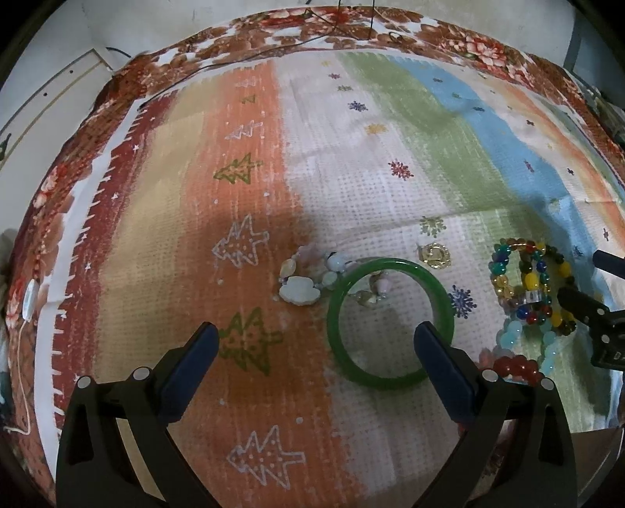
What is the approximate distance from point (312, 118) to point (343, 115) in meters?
0.034

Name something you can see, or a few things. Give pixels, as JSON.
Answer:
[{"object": "white cable", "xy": [27, 305]}, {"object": "floral tablecloth", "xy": [273, 23]}, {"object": "green bangle", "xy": [390, 324]}, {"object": "pale stone bracelet", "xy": [308, 277]}]

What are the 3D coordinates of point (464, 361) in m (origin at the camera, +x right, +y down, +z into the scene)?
(0.055, 0.038, 0.070)

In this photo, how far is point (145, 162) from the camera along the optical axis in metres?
0.214

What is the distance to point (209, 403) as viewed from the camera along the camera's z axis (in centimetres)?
10.6

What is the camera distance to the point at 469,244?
147 millimetres

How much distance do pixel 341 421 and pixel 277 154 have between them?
0.660 feet

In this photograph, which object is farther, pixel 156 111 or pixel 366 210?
pixel 156 111

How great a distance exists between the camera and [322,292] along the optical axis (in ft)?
0.449

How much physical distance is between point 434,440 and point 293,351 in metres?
0.098

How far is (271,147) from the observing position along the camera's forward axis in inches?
7.78

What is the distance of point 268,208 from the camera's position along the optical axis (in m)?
0.165

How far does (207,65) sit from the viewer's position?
0.358m

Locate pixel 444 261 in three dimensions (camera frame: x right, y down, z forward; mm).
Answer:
(85, 2, 142)

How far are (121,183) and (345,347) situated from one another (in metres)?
0.290

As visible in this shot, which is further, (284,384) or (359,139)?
(359,139)

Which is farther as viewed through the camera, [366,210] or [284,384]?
[366,210]

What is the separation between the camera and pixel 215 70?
333 mm
